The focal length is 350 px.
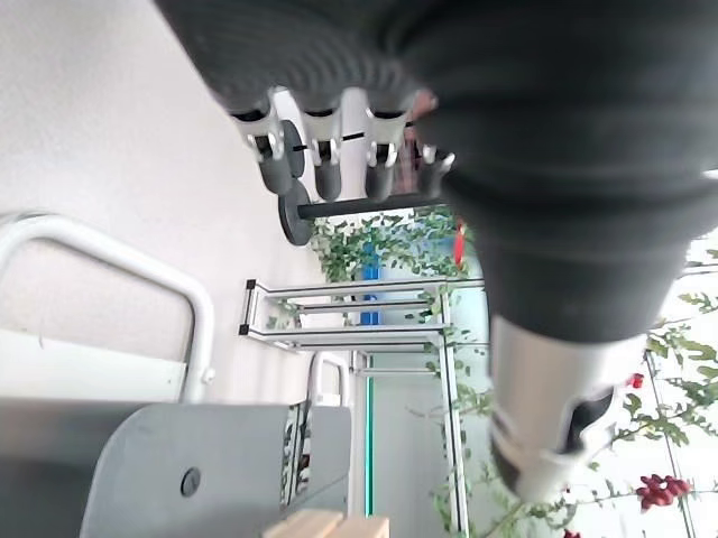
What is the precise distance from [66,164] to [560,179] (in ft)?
2.518

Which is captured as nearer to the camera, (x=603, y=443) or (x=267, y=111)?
(x=603, y=443)

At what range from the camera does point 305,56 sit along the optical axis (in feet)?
0.257

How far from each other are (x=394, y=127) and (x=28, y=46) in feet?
2.430

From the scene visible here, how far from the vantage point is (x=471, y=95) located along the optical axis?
5.9cm

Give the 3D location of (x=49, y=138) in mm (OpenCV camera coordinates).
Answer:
(-507, -240, 562)

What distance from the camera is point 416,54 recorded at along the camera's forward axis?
63 mm

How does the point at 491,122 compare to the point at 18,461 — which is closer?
the point at 491,122

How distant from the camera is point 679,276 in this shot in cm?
6.4

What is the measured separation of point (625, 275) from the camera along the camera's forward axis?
0.060 metres

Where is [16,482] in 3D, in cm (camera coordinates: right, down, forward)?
(-22.3, 12.3, 22.0)

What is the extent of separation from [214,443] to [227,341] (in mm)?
670

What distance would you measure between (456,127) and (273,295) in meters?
1.105

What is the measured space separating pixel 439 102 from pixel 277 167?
115 millimetres

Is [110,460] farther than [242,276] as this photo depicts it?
No

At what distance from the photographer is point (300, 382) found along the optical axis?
129.4cm

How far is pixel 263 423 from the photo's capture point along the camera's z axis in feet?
1.265

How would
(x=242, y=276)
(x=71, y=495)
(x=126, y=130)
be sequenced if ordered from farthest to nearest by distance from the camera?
(x=242, y=276) → (x=126, y=130) → (x=71, y=495)

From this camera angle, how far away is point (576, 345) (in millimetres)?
69

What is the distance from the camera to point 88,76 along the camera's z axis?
640 mm

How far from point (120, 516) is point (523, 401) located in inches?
10.18

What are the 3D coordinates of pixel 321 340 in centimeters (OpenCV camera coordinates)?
(-14.1, 16.1, 108.7)

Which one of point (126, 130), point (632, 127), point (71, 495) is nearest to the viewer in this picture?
point (632, 127)
